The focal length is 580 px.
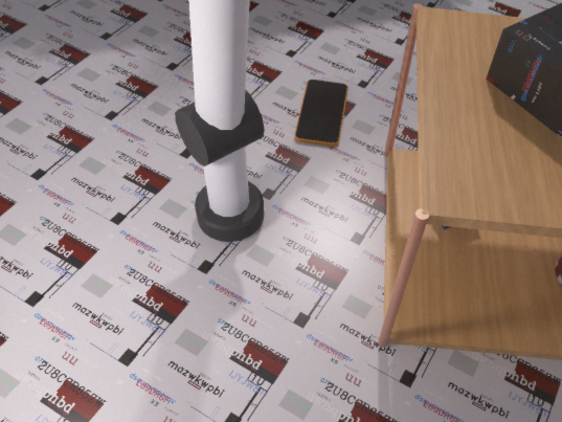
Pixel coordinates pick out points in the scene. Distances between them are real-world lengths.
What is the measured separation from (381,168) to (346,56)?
0.28 m

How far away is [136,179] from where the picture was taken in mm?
883

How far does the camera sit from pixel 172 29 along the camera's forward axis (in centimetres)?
110.9

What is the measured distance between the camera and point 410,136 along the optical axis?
939mm

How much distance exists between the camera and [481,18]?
2.275 feet

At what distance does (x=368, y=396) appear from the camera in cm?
67.4

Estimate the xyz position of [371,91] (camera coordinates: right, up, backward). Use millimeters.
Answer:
(158, 209, -1007)

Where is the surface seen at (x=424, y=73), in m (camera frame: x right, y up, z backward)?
(0.158, 0.151, -0.627)

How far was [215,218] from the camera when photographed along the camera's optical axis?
79.3cm

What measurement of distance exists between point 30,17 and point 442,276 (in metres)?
0.89

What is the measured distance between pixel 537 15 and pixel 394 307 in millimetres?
346

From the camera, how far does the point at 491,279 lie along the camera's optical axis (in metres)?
0.75

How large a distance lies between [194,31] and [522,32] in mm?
325

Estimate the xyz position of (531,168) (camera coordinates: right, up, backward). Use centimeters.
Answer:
(24.2, 4.2, -54.1)

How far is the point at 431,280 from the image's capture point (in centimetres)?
75.4

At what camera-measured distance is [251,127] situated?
68.2 cm
